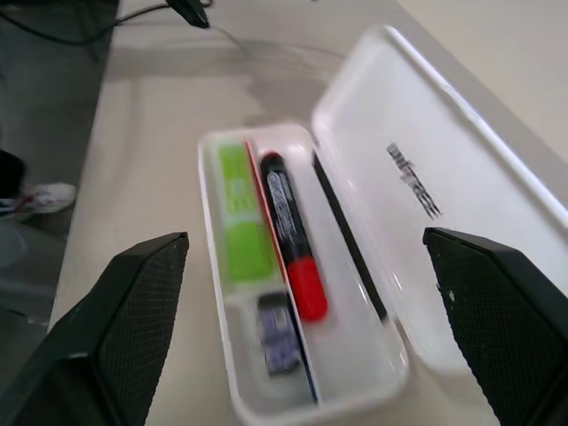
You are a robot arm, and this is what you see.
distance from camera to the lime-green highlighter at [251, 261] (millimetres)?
About 215 millimetres.
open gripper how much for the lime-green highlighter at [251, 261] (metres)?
About 0.026 metres.
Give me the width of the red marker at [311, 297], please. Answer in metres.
About 0.018 metres.
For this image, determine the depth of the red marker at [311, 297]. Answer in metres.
About 0.193 metres.
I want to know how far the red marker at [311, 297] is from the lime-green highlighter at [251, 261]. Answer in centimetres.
About 4.4 centimetres.
